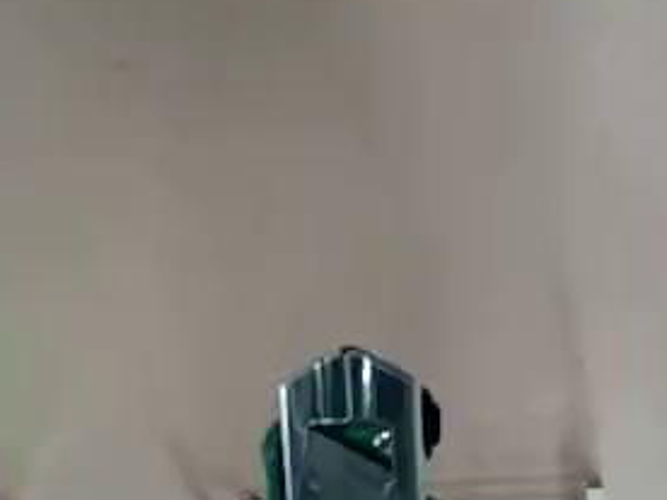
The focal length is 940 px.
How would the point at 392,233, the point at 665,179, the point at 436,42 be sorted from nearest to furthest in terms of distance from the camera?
the point at 436,42
the point at 665,179
the point at 392,233

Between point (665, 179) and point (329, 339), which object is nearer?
point (665, 179)

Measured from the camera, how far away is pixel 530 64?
49.5 centimetres

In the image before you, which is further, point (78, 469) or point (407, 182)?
point (78, 469)

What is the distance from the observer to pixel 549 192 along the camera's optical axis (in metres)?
0.551

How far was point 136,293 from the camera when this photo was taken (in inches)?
25.98

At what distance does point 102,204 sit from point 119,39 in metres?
0.123

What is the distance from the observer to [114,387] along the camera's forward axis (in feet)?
2.415

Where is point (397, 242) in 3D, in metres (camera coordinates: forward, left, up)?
(0.595, -0.042, 0.004)

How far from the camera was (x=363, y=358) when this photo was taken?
0.463 ft

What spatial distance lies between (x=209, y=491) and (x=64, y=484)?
0.130 metres

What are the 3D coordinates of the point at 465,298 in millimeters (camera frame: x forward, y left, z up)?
(620, -88, -32)

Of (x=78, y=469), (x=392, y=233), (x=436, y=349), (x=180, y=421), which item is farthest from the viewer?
(x=78, y=469)

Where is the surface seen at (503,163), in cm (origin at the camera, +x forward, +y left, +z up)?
(54.1, -9.9, 5.0)

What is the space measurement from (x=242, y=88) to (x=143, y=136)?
73mm

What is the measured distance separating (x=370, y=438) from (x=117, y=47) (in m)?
0.430

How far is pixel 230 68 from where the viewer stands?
0.526 metres

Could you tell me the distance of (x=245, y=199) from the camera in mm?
588

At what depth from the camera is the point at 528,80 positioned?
0.502 meters

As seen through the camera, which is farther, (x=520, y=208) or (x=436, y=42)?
(x=520, y=208)

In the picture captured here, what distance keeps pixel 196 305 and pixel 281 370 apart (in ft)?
0.276

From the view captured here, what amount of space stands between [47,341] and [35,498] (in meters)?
0.228

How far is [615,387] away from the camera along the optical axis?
0.661 metres
